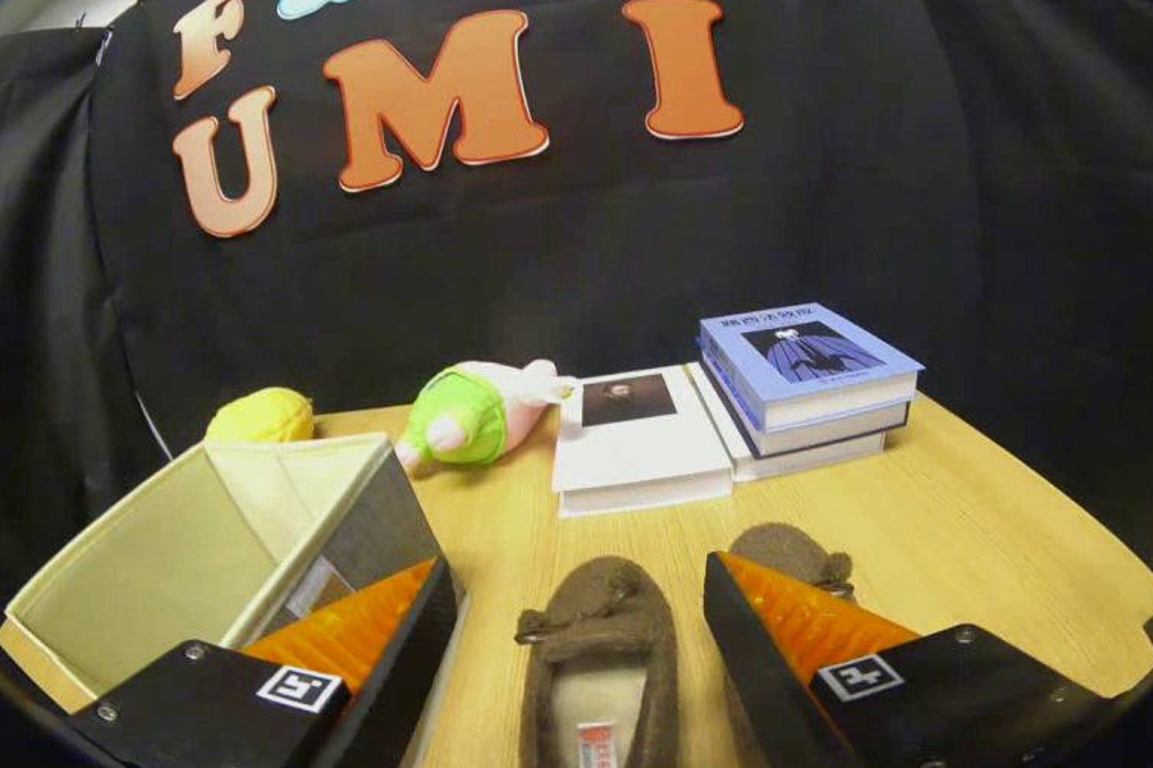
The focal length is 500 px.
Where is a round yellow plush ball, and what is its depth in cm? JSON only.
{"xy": [267, 418], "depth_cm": 57.6}
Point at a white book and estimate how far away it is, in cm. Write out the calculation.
Location: (640, 453)
Edge pixels: (554, 452), (713, 429)
Apparent span = √((713 - 554)² + (452 - 429)²) = 161 px
Actual span ≈ 15.2 cm
Depth = focal length · actual span / apparent span = 500 · 15.2 / 161 = 47.2 cm
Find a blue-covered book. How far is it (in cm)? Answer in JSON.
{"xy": [809, 369], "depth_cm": 40.1}
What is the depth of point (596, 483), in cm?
40.8
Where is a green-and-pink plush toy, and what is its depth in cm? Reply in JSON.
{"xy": [483, 400], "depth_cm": 48.6}
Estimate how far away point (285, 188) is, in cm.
72.3
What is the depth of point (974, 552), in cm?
24.7
